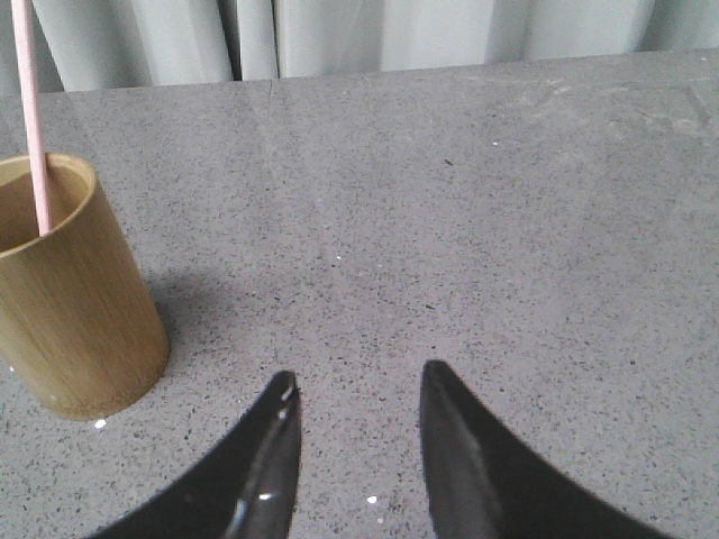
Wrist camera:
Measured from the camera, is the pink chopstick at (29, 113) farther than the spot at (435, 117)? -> No
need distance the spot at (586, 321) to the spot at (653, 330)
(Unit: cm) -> It comes to 3.9 centimeters.
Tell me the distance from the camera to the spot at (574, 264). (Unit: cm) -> About 39.4 centimeters.
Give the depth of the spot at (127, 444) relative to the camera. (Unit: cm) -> 30.6 centimeters or so.
